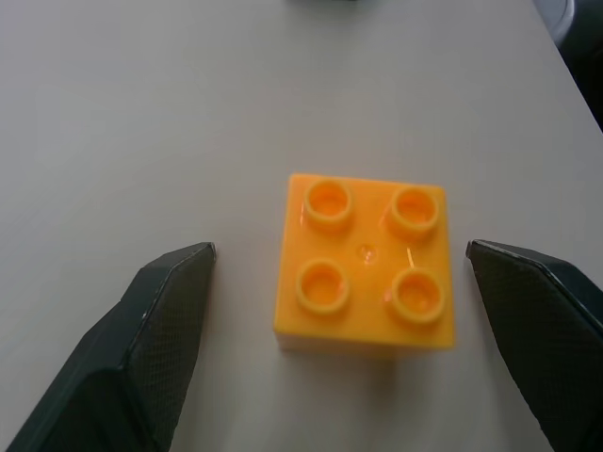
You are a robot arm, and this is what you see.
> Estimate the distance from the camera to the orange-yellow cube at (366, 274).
78 millimeters
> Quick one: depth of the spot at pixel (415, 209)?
85 millimeters
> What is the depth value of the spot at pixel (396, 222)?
79 millimeters
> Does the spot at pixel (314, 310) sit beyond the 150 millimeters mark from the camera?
nope
